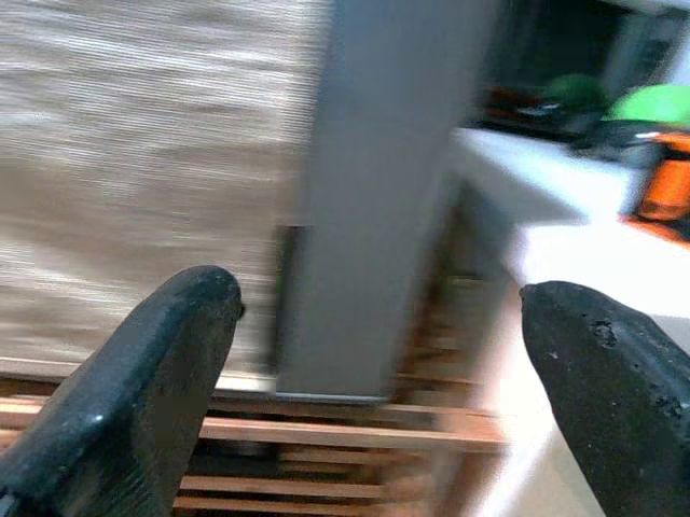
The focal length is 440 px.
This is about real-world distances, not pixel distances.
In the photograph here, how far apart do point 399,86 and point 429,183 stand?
59 millimetres

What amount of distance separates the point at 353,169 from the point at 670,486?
0.20 metres

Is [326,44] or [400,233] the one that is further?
[400,233]

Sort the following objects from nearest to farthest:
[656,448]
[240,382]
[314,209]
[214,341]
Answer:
[656,448]
[214,341]
[314,209]
[240,382]

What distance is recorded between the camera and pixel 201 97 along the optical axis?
0.716 feet

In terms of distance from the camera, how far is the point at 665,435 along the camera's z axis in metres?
0.06

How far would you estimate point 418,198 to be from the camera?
0.26 metres

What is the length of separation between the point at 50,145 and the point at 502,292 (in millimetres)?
319

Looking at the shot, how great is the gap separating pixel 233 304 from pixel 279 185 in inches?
6.15

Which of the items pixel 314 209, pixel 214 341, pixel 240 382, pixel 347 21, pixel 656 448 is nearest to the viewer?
pixel 656 448

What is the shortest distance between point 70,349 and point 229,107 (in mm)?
193

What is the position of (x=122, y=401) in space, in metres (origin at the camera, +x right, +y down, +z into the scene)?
(-0.029, 0.019, 0.056)

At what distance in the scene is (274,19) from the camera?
20.7 cm

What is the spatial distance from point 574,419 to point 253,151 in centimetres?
19.6

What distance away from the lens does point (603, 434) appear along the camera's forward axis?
73 millimetres

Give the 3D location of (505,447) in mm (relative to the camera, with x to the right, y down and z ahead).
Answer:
(120, 146, 326)

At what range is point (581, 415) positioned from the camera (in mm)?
79

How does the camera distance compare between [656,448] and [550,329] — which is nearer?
[656,448]

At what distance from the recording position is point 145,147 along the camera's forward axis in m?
0.23

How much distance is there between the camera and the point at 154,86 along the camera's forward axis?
21.5 cm

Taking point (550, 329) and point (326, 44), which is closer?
point (550, 329)

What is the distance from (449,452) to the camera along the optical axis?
1.132 ft

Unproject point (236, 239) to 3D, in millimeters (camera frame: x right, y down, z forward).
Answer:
(-64, -8, 257)
